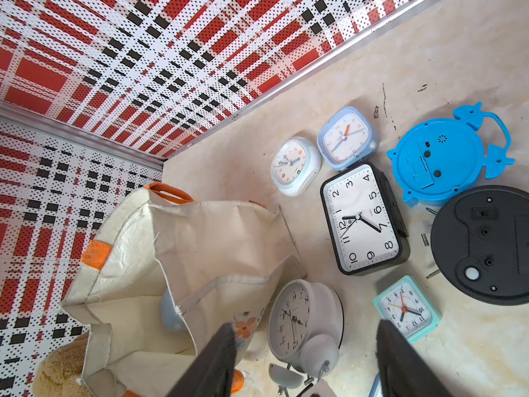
Input: How far away along the pointing direction is the white twin-bell alarm clock located at [301, 322] from the gripper fingertips?
A. 7.7 cm
B. 11.3 cm
C. 16.5 cm
Output: C
